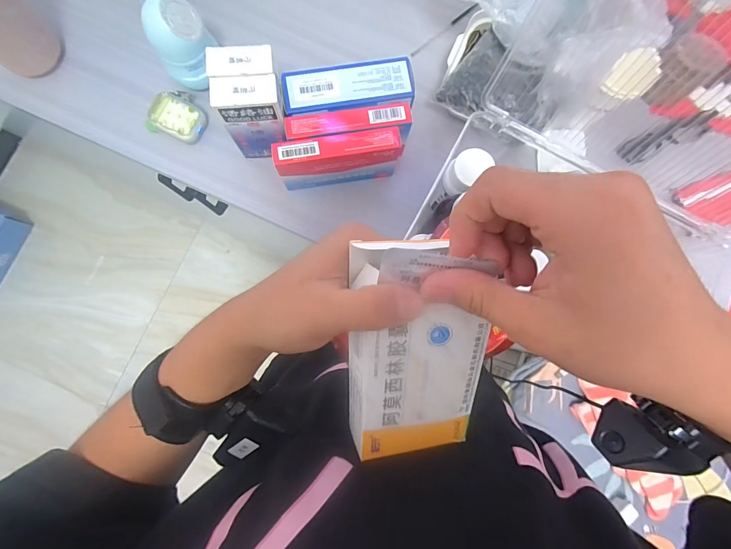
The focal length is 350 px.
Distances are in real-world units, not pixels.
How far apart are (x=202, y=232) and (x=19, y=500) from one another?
1218mm

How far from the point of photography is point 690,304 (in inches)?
4.99

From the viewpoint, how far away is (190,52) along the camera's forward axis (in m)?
0.398

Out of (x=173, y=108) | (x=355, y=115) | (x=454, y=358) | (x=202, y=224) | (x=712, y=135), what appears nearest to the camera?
(x=454, y=358)

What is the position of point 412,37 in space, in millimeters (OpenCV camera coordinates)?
(66, -329, 480)

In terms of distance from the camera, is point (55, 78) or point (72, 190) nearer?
point (55, 78)

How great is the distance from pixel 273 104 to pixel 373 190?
16.4cm

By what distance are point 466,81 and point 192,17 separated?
0.320 m

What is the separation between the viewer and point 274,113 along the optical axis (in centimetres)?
36.6

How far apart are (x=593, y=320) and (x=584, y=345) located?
0.012 m

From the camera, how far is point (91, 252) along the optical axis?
1.350m

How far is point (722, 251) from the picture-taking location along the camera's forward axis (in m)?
0.466

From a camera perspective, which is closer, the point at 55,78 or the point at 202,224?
the point at 55,78

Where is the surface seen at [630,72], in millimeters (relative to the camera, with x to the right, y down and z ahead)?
(277, -211, 362)

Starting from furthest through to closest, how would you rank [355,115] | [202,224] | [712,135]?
[202,224]
[712,135]
[355,115]

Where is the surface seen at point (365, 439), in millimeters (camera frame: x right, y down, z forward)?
(0, 99, 206)

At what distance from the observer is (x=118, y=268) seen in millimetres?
1344

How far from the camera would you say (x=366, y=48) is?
0.480 meters

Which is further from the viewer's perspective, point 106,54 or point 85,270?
point 85,270

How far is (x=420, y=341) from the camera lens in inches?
7.48

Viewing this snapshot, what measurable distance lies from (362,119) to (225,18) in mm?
281

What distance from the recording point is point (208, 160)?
0.462 m

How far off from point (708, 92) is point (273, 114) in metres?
0.578
